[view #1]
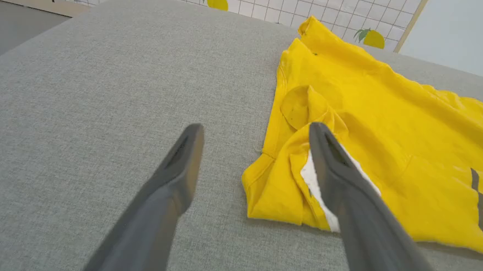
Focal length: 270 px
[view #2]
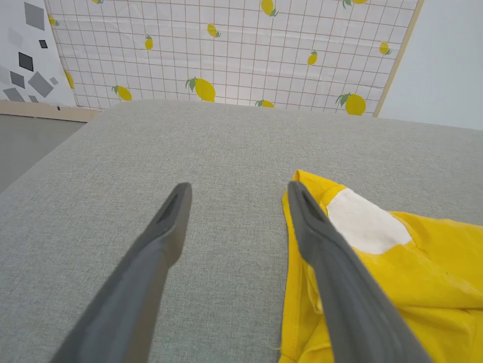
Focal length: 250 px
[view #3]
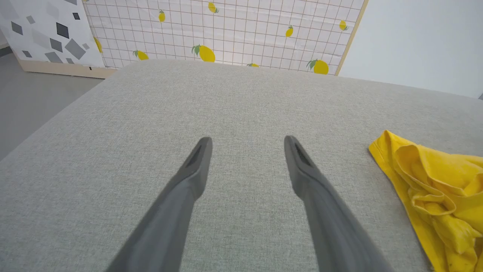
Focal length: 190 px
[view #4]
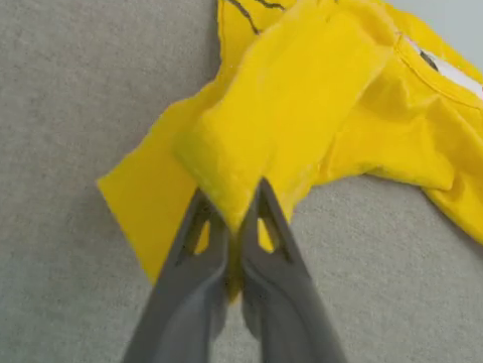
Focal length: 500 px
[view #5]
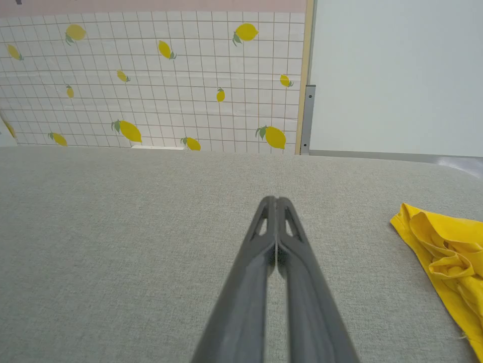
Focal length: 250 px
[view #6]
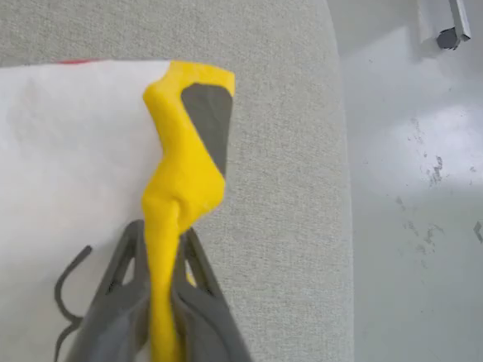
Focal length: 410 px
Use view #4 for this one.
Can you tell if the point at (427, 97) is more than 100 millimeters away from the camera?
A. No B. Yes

B

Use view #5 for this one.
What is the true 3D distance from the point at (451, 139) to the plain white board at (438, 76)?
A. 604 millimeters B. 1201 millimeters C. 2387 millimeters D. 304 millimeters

D

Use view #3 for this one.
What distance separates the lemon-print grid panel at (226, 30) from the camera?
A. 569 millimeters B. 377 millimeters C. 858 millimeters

C

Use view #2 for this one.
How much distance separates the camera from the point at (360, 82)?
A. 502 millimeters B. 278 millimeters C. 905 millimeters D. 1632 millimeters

C

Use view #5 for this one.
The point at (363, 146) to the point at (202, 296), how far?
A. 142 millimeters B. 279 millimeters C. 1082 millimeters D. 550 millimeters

C

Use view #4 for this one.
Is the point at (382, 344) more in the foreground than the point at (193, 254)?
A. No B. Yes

A

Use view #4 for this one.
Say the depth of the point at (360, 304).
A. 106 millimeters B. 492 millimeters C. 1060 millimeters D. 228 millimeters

D

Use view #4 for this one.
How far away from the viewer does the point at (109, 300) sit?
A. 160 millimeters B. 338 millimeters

A

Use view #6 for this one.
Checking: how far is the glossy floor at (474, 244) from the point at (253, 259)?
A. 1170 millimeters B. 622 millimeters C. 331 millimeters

A

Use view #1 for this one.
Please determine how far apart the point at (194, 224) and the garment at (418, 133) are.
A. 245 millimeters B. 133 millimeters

A

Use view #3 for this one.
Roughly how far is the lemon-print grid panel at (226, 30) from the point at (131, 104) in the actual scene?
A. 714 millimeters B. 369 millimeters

A

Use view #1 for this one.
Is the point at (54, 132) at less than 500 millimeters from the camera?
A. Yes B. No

A

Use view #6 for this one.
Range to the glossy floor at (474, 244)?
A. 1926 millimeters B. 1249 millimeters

B

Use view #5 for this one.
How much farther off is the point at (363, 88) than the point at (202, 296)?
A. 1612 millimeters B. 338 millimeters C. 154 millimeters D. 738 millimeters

D

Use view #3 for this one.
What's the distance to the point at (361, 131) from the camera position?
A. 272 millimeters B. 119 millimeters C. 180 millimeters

A

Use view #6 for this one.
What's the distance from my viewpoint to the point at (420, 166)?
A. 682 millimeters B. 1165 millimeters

B

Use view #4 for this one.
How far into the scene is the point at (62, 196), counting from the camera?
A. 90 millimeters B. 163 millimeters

B

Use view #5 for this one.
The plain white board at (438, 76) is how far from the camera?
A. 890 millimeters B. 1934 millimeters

A

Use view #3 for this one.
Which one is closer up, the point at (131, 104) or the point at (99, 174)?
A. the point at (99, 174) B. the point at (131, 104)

A

